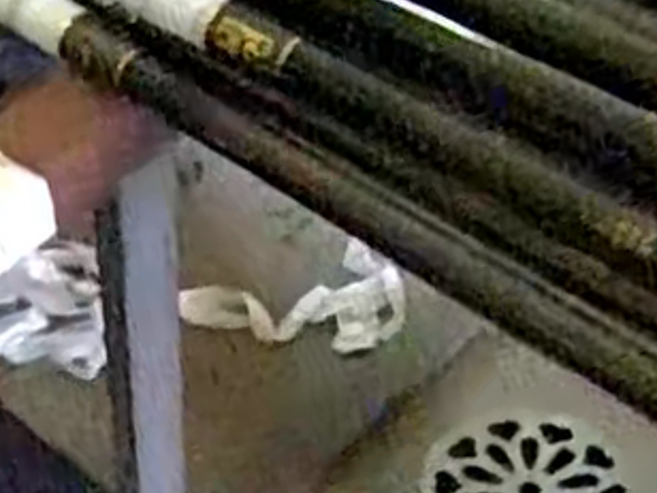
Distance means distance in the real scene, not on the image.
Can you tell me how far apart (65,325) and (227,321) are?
12.3 cm

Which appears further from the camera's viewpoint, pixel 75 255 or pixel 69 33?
pixel 75 255

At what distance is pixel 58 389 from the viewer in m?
1.028

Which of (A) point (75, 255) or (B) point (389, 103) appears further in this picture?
(A) point (75, 255)

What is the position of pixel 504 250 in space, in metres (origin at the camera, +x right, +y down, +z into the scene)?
(0.050, 0.002, 0.414)

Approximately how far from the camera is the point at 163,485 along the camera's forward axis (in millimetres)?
750

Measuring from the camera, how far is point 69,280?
3.535 ft

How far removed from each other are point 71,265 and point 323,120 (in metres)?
0.681

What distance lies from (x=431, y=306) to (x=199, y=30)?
0.647m

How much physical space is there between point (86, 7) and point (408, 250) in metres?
0.143

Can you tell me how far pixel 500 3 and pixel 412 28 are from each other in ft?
0.101

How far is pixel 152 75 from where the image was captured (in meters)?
0.457

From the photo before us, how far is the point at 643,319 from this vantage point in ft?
1.301

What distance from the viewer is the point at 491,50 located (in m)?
0.428

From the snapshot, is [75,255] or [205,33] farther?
[75,255]

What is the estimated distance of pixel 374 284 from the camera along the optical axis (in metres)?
1.093

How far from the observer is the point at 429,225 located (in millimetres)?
419

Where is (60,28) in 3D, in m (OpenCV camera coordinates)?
(-0.090, -0.073, 0.473)

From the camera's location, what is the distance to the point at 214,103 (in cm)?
45.0

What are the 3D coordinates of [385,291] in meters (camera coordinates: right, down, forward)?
(0.042, 0.034, 1.091)

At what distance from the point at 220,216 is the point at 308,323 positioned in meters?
0.112
